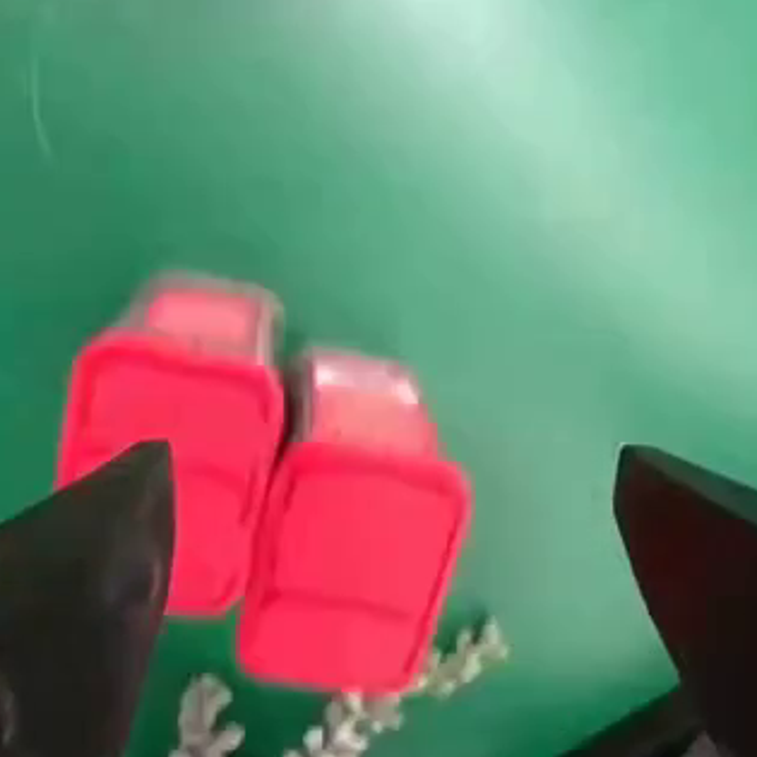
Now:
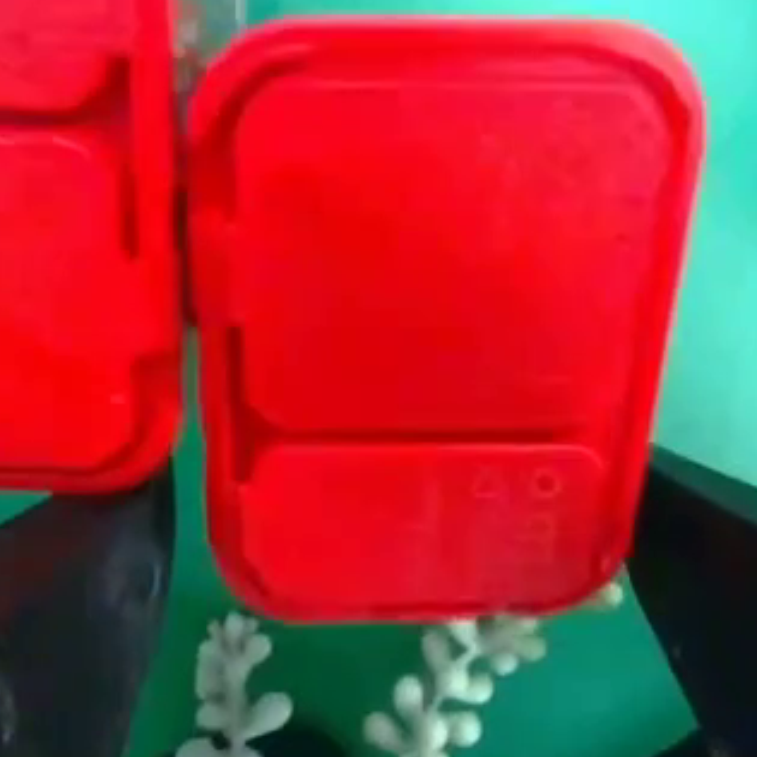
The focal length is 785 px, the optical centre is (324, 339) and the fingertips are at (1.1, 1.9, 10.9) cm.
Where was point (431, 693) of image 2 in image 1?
[327, 739]
